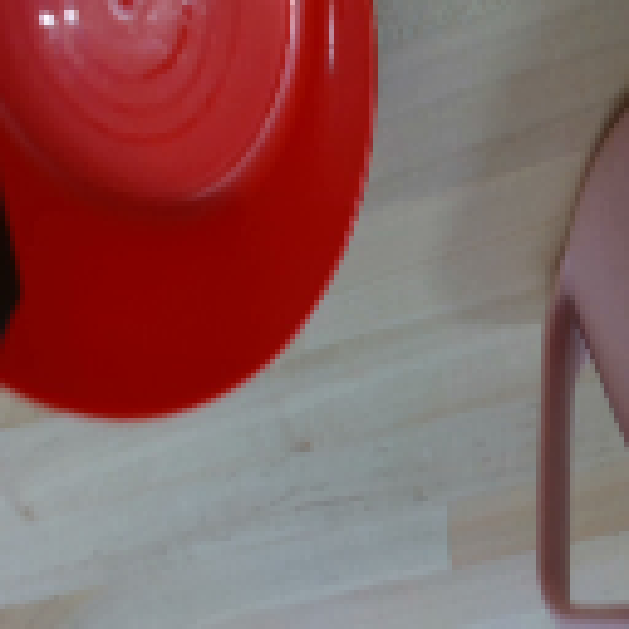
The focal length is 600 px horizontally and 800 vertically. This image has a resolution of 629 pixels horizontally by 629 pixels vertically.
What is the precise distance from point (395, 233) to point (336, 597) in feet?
0.486

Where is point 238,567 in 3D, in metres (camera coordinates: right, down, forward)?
(-0.033, 0.083, 0.264)

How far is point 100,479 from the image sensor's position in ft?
0.762

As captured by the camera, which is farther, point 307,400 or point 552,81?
point 307,400

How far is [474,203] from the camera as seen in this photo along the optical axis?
18.4 centimetres

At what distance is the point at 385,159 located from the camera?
0.175m

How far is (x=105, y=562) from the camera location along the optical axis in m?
0.257

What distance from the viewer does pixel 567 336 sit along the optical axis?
0.189 metres

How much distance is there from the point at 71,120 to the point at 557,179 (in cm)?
13.8

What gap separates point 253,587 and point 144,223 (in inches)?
5.96

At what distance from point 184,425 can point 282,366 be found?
0.136 ft

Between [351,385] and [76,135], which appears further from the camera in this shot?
[351,385]

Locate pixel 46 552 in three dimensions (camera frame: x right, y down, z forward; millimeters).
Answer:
(-110, 74, 251)

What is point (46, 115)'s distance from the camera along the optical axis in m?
0.161

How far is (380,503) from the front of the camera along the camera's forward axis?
0.817 feet

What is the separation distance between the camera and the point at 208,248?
164mm
